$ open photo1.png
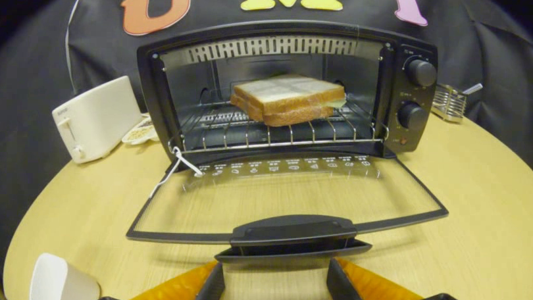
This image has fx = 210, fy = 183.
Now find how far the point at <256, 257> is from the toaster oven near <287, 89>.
They're about 204 mm apart.
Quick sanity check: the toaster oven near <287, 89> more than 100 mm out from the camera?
yes
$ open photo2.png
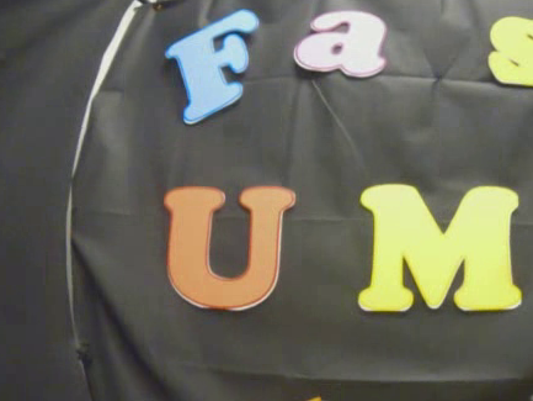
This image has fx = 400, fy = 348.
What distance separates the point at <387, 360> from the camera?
Close to 719 mm.
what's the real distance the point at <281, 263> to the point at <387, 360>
That's roughly 324 mm.
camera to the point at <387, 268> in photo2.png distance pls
787 mm.
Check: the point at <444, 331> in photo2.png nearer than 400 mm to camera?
no
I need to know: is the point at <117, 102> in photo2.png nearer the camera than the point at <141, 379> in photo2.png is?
no
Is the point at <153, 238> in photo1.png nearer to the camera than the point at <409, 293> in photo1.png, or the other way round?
I'd say the point at <409, 293> in photo1.png.
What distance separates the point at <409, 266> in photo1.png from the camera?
I'd estimate 120 mm.
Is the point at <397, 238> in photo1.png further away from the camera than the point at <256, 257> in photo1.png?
yes
